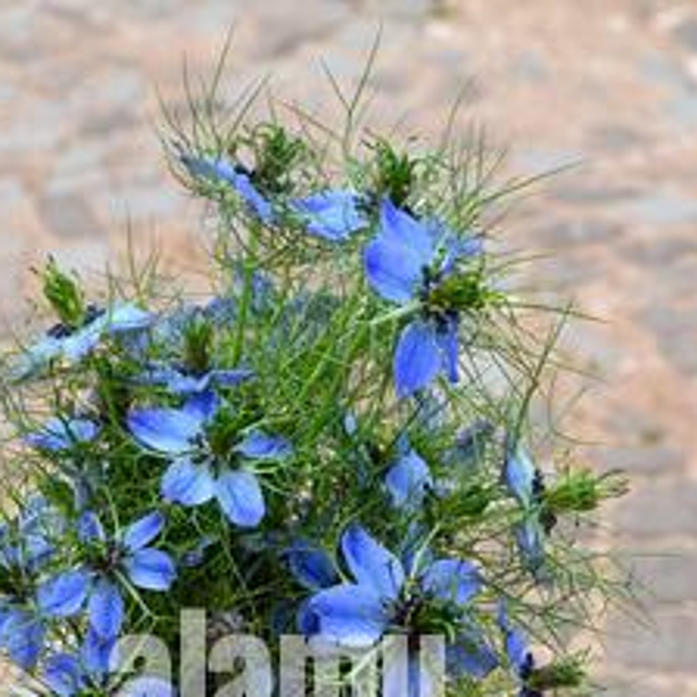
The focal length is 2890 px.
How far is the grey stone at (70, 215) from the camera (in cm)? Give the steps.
Endpoints: (42, 215), (95, 216)
True span ≈ 3.6 cm
Span in pixels = √((95 − 42)² + (216 − 215)²) = 53 px
Distance from the camera = focal length × true span / span in pixels = 2890 × 3.6 / 53 = 196.3 cm
